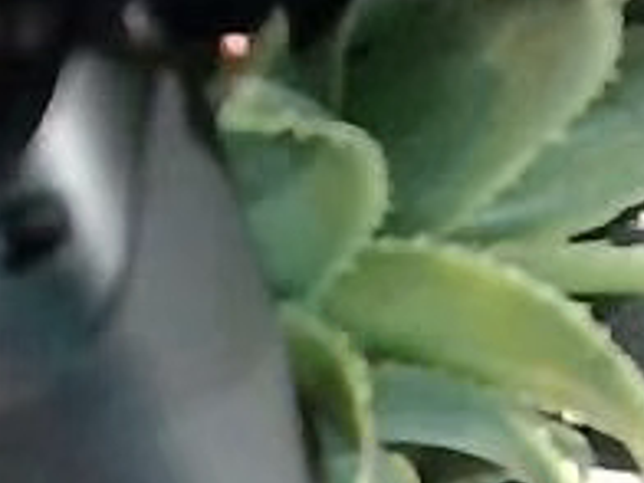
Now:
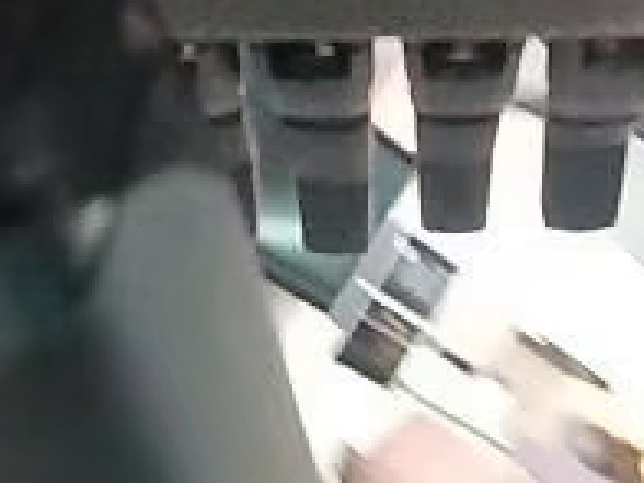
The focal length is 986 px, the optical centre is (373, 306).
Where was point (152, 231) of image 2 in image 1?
moved
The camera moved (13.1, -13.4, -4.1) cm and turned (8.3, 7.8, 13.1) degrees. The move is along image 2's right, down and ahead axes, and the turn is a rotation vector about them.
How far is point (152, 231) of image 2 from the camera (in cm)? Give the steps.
Same point in image 1: it moved, so can't triangulate
Depth ~ 7.1 cm
